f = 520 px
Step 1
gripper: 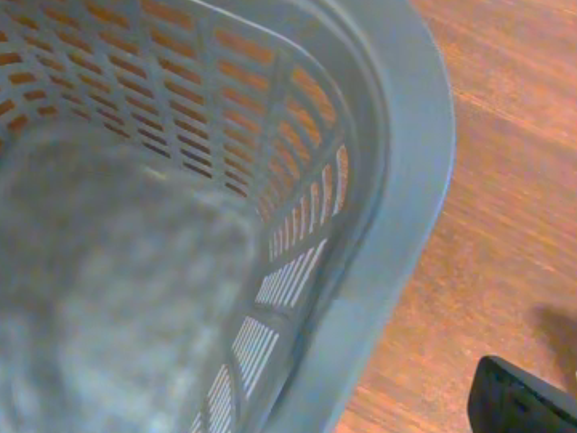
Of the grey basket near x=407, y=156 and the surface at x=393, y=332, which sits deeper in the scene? surface at x=393, y=332
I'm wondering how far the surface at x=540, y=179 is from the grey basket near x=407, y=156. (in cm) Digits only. 35.1
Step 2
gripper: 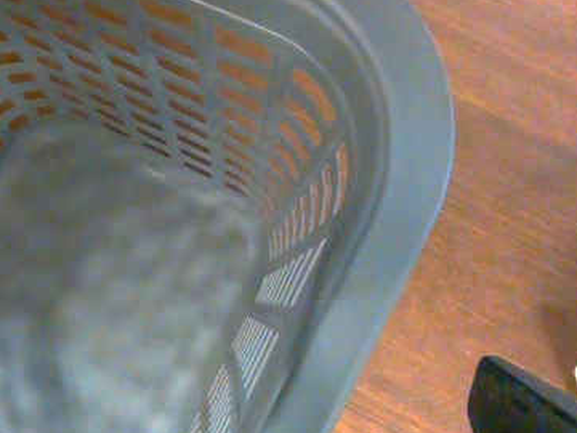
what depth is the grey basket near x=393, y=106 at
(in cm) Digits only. 14.9
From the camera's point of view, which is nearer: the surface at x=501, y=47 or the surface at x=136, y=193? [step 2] surface at x=136, y=193
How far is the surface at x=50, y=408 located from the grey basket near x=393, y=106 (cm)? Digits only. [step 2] 34.3
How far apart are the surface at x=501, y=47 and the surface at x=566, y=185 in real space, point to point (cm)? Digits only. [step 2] 13.0
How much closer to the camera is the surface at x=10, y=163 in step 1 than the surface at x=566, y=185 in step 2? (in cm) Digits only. 6.1
